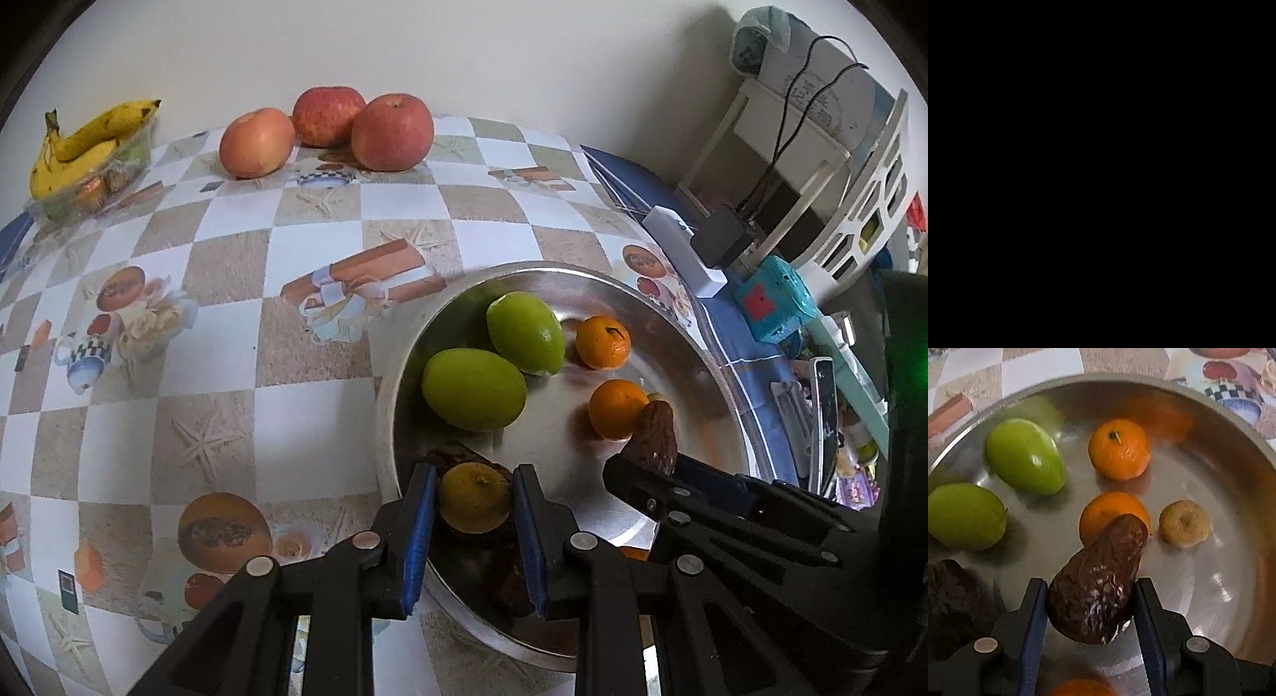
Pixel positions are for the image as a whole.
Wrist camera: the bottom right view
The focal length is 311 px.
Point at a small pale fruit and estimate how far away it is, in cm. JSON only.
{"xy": [1185, 523], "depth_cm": 14.7}
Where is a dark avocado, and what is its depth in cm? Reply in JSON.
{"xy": [960, 600], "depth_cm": 14.2}
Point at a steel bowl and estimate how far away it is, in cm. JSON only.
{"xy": [1265, 484], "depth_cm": 14.4}
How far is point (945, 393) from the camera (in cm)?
23.9
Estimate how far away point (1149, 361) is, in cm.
21.2
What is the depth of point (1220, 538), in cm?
16.0
